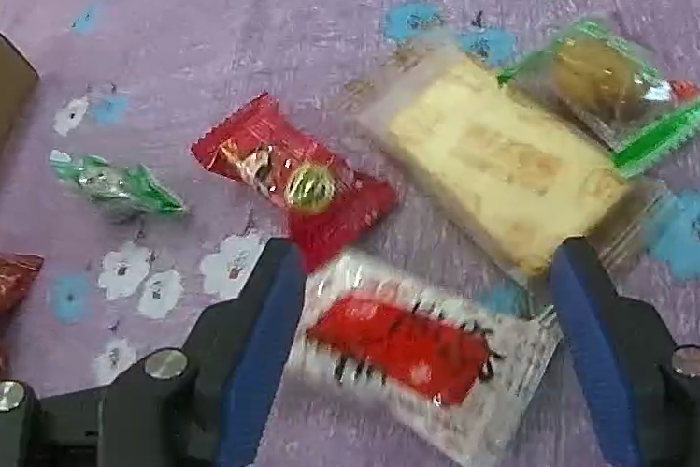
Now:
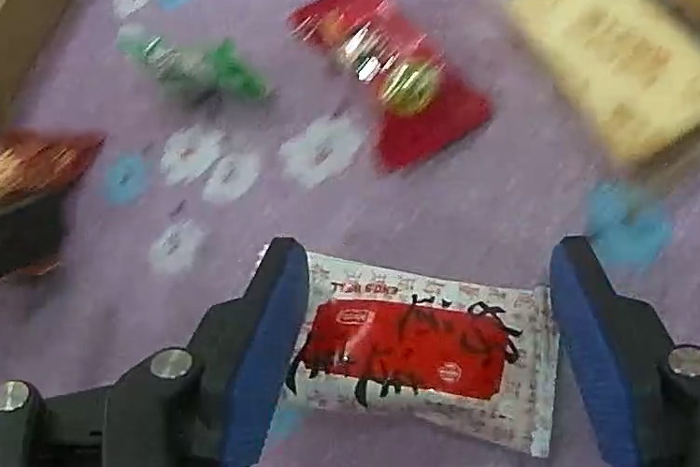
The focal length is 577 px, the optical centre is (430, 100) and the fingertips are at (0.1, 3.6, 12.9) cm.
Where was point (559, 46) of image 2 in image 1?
[443, 168]
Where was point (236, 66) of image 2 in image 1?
[154, 191]
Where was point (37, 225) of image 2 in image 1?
out of view
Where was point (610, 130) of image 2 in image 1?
[505, 243]
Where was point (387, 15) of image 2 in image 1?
[282, 131]
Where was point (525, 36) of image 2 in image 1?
[407, 161]
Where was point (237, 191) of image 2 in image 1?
[166, 307]
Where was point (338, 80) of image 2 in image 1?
[246, 195]
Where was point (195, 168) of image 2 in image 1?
[129, 286]
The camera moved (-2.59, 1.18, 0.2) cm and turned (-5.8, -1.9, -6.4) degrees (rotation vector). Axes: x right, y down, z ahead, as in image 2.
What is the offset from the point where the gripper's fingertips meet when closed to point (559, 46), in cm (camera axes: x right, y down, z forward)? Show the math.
Match in image 1: (443, 168)
Lens distortion: small
With the camera's turn undone = (443, 168) rotated by (5.8, 1.9, 6.4) degrees = (458, 112)
Shift in x = 458 - 559 = -101 px
Pixels from centre = 458 - 430 = 28 px
Depth = (focal length × move right - pixels from centre × move ahead) / shift = (577 × (-2.59) - 28 × 0.2) / (-101) = (-1494.43 - 5.6) / (-101) = -1500.03 / (-101) = 14.9 cm
Right of the camera = (x - centre x) × depth / focal length = (559 - 430) × 14.9 / 577 = 3.3 cm
Down from the camera = (y - centre y) × depth / focal length = (46 - 100) × 14.9 / 577 = -1.4 cm
From the fingertips = (right, down, depth) - fingertips = (3.3, -1.4, 14.9) - (0.1, 3.6, 12.9) = (3.2, -5.0, 2.0) cm
If I closed now, would that point be between the fingertips? no
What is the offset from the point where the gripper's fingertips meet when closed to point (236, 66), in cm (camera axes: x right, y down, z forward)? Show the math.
Match in image 1: (154, 191)
Lens distortion: too large to triangulate
Depth by eye ≈ 17.8 cm
Right of the camera ≈ -6.2 cm
Down from the camera ≈ -1.1 cm
From the fingertips = (right, down, depth) - fingertips = (-6.2, -1.1, 17.8) - (0.1, 3.6, 12.9) = (-6.3, -4.7, 4.9) cm
If I closed now, would that point be between the fingertips? no
